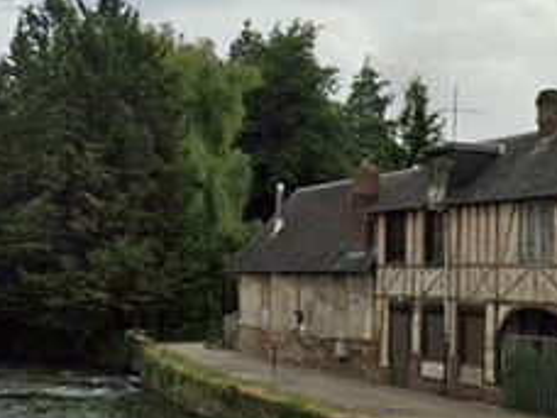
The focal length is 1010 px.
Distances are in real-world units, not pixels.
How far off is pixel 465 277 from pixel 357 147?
4129cm

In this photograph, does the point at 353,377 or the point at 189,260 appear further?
the point at 189,260

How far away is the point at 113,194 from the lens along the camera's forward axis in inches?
1791

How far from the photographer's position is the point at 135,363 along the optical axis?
41305 mm

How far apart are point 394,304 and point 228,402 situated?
20.7 ft

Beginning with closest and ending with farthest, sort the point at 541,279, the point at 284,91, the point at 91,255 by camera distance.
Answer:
1. the point at 541,279
2. the point at 91,255
3. the point at 284,91

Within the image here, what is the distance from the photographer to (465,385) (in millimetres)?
26693

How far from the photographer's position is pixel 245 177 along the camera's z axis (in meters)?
50.6

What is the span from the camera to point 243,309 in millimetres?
38893

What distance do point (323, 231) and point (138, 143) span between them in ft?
44.7

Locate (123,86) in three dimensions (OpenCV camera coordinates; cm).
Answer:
(-725, -567, 4672)

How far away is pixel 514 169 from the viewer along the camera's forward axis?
26.5 m

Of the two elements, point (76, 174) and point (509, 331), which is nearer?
point (509, 331)

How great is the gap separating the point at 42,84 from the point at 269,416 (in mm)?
29550

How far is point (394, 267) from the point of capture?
1183 inches

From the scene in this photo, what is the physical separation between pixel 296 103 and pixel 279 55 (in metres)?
3.25

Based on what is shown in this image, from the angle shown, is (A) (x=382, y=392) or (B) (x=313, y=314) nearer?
(A) (x=382, y=392)

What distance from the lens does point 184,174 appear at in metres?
46.4

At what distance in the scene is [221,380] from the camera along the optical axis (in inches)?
1093

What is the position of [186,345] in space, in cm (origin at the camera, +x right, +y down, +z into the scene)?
(-389, 579, 4219)

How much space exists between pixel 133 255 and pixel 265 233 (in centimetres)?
702

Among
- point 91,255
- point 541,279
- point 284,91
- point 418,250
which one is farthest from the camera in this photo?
point 284,91

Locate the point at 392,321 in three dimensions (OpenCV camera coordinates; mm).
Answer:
(3329, 3330, 29874)
